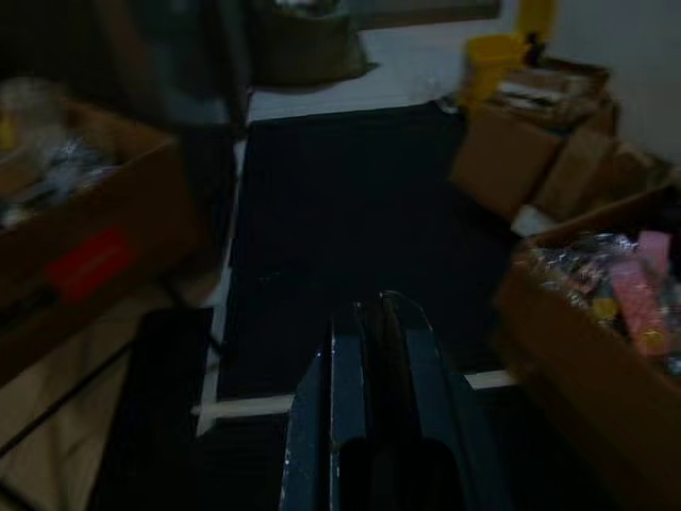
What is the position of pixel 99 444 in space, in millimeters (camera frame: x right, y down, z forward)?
(-477, 388, 859)

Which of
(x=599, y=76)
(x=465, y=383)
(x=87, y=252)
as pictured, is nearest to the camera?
(x=465, y=383)

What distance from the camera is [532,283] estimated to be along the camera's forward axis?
700mm

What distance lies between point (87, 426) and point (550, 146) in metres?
1.19

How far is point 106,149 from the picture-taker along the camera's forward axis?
65.0 centimetres

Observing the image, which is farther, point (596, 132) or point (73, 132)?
point (596, 132)

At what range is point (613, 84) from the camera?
44.85 inches

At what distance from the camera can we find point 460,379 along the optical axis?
7.6cm

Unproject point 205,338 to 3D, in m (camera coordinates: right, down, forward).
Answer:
(-0.287, 0.191, 0.930)

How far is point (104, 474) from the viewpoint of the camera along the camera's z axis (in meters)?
0.82

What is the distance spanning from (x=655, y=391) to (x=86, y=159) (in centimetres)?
82.0

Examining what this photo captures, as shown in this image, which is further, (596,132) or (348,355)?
(596,132)

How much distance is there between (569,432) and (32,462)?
101.8 centimetres

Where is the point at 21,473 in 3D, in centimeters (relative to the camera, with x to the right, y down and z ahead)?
(-60.8, 42.8, 83.3)

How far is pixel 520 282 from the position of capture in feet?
2.40

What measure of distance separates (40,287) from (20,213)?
0.10 metres

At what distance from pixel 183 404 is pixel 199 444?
0.10m

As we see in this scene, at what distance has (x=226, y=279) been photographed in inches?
45.38

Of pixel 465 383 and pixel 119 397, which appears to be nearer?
pixel 465 383

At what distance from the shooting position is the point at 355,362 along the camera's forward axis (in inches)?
3.00

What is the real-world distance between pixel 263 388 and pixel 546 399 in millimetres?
561

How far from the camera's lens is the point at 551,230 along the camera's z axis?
0.73m

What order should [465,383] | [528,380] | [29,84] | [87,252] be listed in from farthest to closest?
[528,380], [29,84], [87,252], [465,383]
